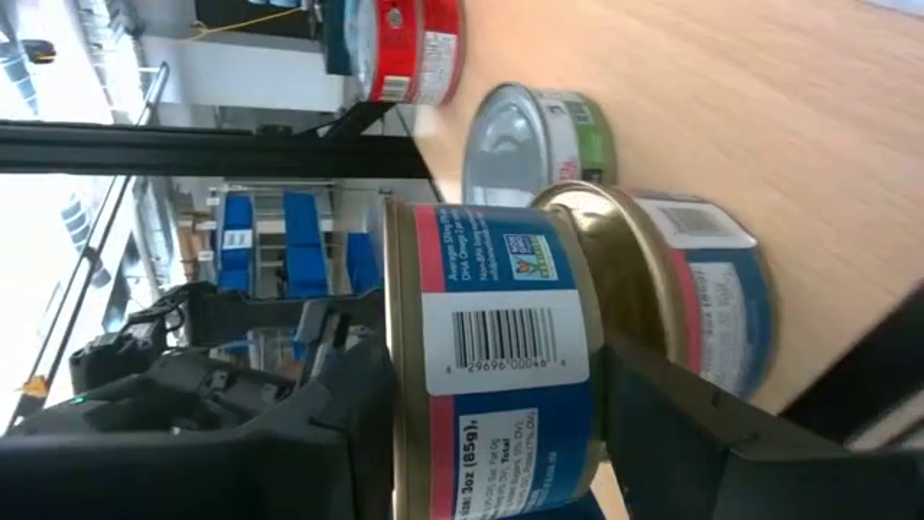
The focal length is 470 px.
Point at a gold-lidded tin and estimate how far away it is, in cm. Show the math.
Pixel: (488, 286)
Edges: (394, 361), (598, 352)
Apparent size = √((598 − 394)² + (361 − 352)²) = 204 px
Real size ≈ 4.0 cm
Depth = focal length × real size ÷ apparent size = 470 × 4.0 ÷ 204 = 9.2 cm
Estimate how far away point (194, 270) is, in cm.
354.9
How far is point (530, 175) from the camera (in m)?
0.19
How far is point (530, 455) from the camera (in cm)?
9.0
